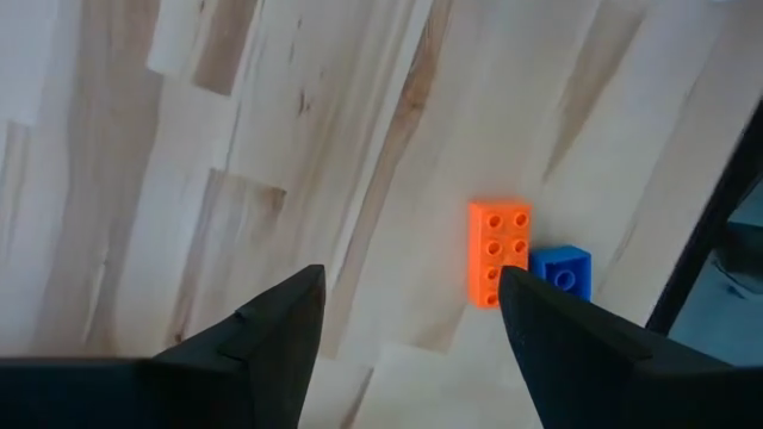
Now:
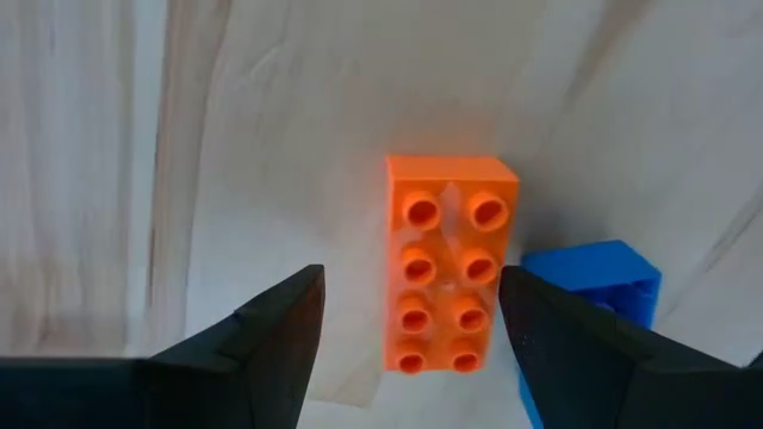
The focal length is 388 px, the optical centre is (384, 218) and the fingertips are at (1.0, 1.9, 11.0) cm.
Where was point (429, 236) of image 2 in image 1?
[497, 233]
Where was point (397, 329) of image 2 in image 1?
[486, 280]
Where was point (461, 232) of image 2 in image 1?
[510, 230]
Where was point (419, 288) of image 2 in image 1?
[494, 258]
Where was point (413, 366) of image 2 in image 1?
[493, 301]
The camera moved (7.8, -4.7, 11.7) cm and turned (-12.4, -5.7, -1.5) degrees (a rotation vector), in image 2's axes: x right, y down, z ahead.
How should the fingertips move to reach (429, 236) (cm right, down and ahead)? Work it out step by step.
In image 1: (497, 233)
Lens distortion: small
Corrected for the turn = (497, 233) rotated by (12.4, 5.7, 1.5) degrees = (543, 151)
Shift in x = 543 - 429 = 114 px
Pixels from centre = 543 - 384 = 159 px
Depth = (focal length * move right - pixels from centre * move ahead) / shift = (388 * 7.8 - 159 * 11.7) / 114 = (3026.4 - 1860.3) / 114 = 1166.1 / 114 = 10.2 cm
Right of the camera = (x - centre x) * depth / focal length = (429 - 384) * 10.2 / 388 = 1.2 cm
Down from the camera = (y - centre y) * depth / focal length = (236 - 218) * 10.2 / 388 = 0.5 cm
Offset = (right, down, depth) - fingertips = (1.2, 0.5, 10.2) - (1.0, 1.9, 11.0) = (0.2, -1.4, -0.8) cm
Between the fingers? maybe
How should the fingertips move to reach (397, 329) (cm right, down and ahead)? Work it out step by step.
In image 1: (486, 280)
Lens distortion: small
Corrected for the turn = (486, 280) rotated by (12.4, 5.7, 1.5) degrees = (527, 199)
Shift in x = 527 - 397 = 130 px
Pixels from centre = 527 - 384 = 143 px
Depth = (focal length * move right - pixels from centre * move ahead) / shift = (388 * 7.8 - 143 * 11.7) / 130 = (3026.4 - 1673.1) / 130 = 1353.3 / 130 = 10.4 cm
Right of the camera = (x - centre x) * depth / focal length = (397 - 384) * 10.4 / 388 = 0.3 cm
Down from the camera = (y - centre y) * depth / focal length = (329 - 218) * 10.4 / 388 = 3.0 cm
Offset = (right, down, depth) - fingertips = (0.3, 3.0, 10.4) - (1.0, 1.9, 11.0) = (-0.7, 1.1, -0.6) cm
Between the fingers? yes
